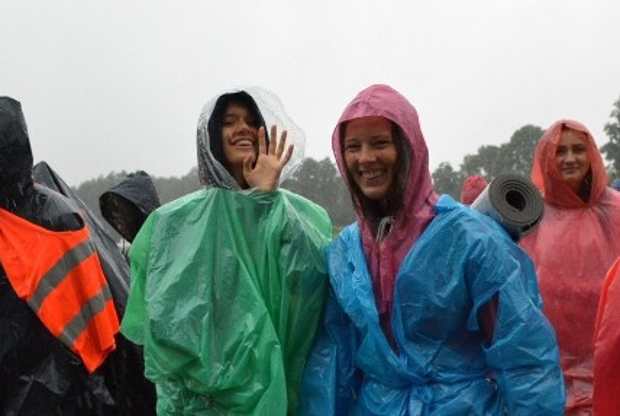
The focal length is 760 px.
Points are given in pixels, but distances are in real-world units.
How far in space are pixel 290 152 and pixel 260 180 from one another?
0.24m

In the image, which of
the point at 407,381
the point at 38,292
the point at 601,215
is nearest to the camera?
the point at 407,381

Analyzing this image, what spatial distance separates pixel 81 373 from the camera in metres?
2.67

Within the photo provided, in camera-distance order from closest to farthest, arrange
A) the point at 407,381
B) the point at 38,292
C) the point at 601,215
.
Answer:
1. the point at 407,381
2. the point at 38,292
3. the point at 601,215

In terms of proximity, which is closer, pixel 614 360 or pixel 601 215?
pixel 614 360

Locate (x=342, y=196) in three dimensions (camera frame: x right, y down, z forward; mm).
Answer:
(2921, -992, 68736)

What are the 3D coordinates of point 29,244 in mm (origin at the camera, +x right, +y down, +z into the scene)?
(-1013, 132, 2705)

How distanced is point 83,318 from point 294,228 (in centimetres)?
90

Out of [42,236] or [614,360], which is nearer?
[614,360]

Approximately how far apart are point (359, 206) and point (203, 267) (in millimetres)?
518

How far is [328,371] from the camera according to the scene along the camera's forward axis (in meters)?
2.23

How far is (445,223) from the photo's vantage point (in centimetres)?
213

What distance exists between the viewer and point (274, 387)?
2173 mm

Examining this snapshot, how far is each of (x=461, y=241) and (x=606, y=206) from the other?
65.8 inches

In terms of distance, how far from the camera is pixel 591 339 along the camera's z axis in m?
3.22

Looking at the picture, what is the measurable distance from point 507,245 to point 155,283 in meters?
1.06

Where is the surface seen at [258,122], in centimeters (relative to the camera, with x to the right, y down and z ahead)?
(-18, -30, 268)

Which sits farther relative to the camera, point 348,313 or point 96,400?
point 96,400

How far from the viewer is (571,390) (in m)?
3.11

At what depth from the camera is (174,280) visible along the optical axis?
227 centimetres

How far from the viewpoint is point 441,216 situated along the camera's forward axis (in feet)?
7.10

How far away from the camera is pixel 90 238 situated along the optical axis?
114 inches

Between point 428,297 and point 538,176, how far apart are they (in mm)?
1858
